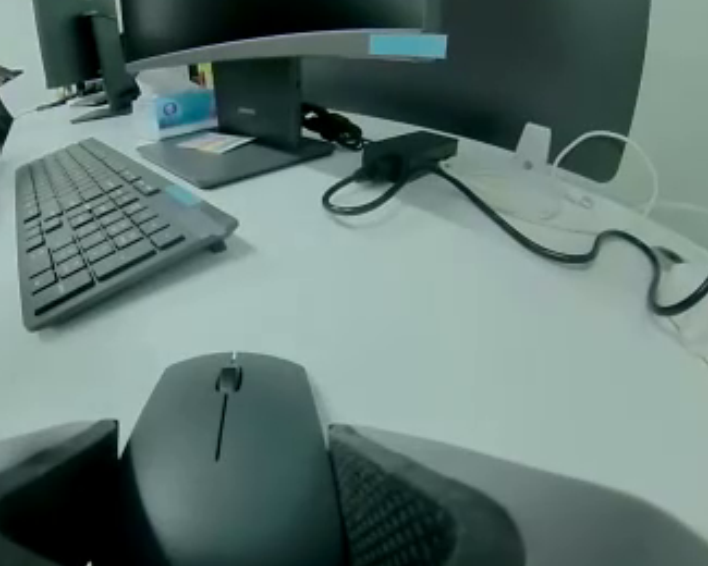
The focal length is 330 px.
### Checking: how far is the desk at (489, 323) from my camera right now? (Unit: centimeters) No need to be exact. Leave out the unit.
18

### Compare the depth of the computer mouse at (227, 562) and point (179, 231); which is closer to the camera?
computer mouse at (227, 562)

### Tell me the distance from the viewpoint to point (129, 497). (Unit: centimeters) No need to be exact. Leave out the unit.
6

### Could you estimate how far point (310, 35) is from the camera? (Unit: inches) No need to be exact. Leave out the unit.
8

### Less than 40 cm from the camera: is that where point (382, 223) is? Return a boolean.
true

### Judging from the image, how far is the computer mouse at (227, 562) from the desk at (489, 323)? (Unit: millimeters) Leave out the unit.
163

